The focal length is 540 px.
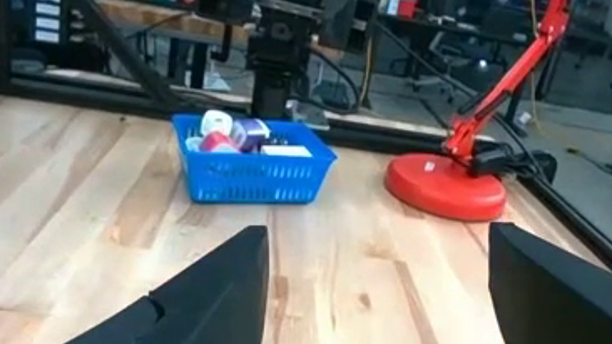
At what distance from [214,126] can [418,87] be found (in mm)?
4497

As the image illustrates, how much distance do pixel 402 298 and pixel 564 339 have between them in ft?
1.23

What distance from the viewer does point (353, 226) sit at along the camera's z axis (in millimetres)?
545

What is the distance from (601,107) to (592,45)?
0.57 m

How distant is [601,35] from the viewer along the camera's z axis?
4720 mm

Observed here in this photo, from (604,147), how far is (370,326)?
4458 millimetres

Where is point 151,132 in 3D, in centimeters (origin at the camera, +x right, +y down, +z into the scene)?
(-19.2, -5.0, 69.5)

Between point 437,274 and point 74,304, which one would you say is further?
point 437,274

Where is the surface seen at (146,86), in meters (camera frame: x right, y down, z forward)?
(-0.208, -0.114, 0.726)

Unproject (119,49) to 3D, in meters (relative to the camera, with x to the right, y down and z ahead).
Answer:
(-0.236, -0.157, 0.704)

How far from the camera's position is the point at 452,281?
1.559 ft

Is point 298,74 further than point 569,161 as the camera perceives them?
No

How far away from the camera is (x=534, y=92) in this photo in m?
4.87

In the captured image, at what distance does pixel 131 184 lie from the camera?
547 mm

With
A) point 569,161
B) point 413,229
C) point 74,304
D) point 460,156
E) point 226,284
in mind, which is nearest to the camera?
point 226,284

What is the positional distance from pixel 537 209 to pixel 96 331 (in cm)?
68.3

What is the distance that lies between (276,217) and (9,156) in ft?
0.91

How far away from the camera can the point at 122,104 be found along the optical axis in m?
0.74

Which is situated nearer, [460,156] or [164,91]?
[460,156]

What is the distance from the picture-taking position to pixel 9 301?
1.189 ft

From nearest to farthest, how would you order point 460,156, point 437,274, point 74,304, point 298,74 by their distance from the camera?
point 74,304 → point 437,274 → point 460,156 → point 298,74

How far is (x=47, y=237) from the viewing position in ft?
1.43

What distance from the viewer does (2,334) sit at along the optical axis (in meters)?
0.34
